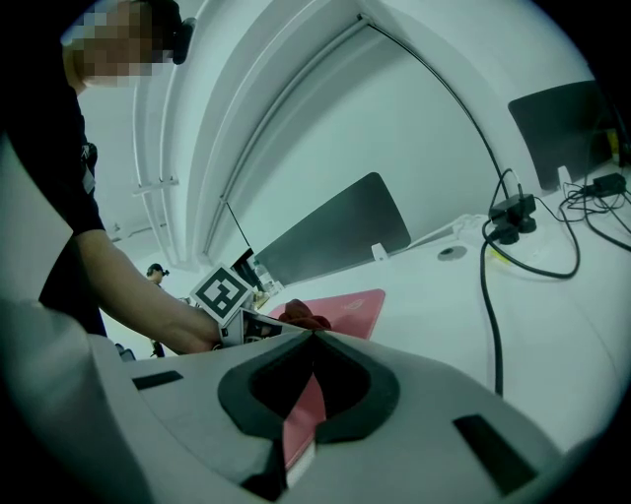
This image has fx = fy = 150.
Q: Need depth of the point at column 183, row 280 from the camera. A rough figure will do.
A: 255 centimeters.
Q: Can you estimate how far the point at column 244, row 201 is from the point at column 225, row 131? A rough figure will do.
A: About 59 centimeters apart.
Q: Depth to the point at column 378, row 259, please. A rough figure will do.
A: It's about 46 centimeters away.
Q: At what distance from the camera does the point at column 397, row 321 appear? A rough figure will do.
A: It's roughly 20 centimeters from the lens.
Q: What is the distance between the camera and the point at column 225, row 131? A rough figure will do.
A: Roughly 73 centimeters from the viewpoint.
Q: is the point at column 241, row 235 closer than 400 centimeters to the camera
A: Yes
